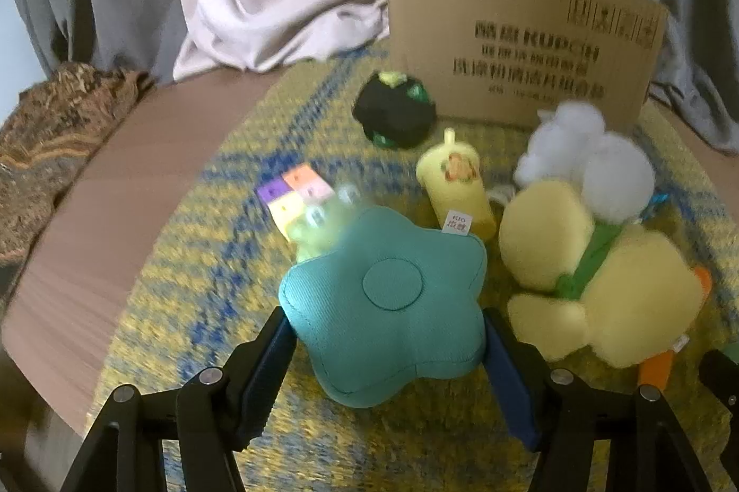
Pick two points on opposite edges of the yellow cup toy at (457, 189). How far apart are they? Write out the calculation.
Physical size ~ 3.2 cm
Endpoints: (431, 202), (480, 178)
Size in pixels = sqrt((480 - 431)**2 + (202 - 178)**2) = 55 px
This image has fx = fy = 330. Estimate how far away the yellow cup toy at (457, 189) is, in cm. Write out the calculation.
Depth = focal length * physical size / size in pixels = 330 * 3.2 / 55 = 19.2 cm
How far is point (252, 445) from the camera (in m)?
0.122
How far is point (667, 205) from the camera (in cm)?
20.5
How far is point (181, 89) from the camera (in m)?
0.437
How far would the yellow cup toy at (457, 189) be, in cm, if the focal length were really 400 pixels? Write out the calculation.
Depth = focal length * physical size / size in pixels = 400 * 3.2 / 55 = 23.3 cm
